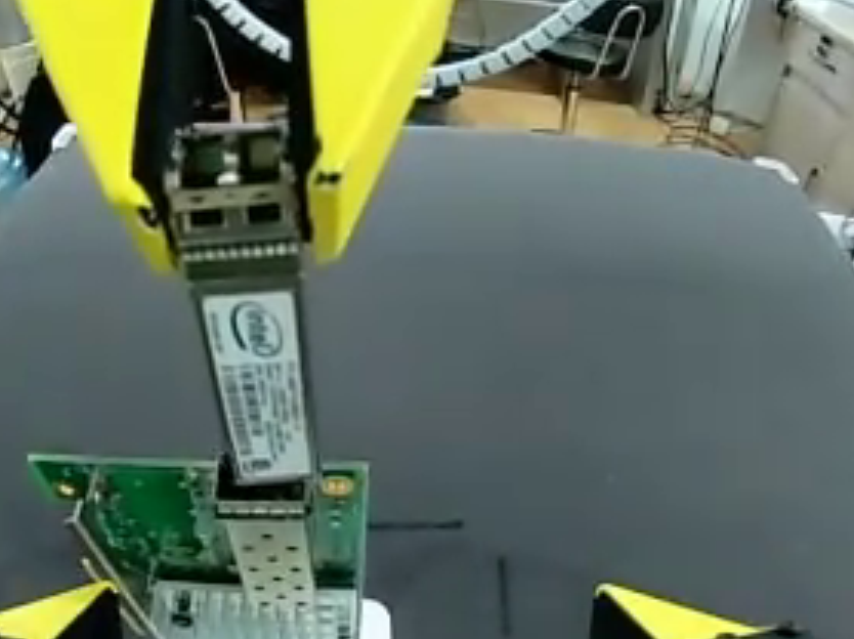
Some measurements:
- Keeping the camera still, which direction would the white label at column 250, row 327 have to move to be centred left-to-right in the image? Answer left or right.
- Right.
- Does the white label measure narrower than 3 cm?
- Yes.
